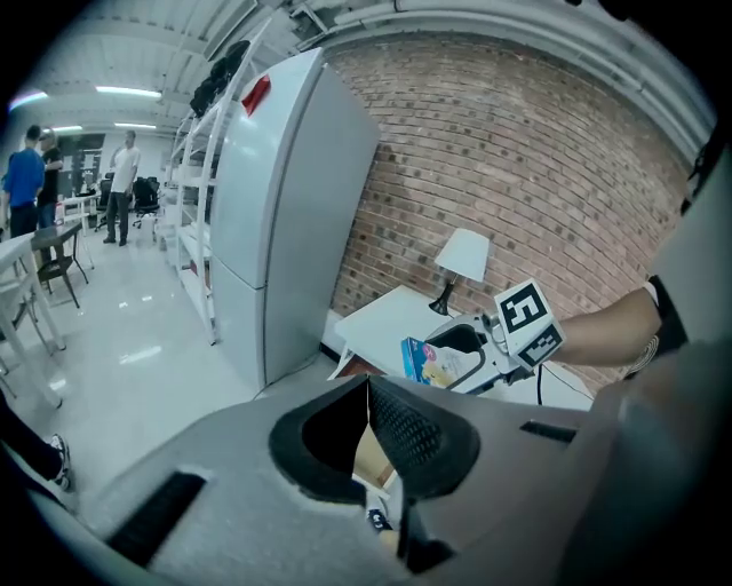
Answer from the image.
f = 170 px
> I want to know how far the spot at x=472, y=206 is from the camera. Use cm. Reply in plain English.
In this image, the depth of the spot at x=472, y=206 is roughly 69.3 cm.
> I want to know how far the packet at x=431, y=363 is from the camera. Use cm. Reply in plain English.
In this image, the depth of the packet at x=431, y=363 is roughly 24.7 cm.
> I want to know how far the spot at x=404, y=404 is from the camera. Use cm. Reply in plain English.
In this image, the depth of the spot at x=404, y=404 is roughly 6.4 cm.
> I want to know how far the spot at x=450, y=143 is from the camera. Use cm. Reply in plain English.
In this image, the depth of the spot at x=450, y=143 is roughly 65.9 cm.
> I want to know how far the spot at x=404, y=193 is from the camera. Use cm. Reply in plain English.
In this image, the depth of the spot at x=404, y=193 is roughly 83.0 cm.
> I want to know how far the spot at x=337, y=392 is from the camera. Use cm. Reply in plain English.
In this image, the depth of the spot at x=337, y=392 is roughly 7.4 cm.
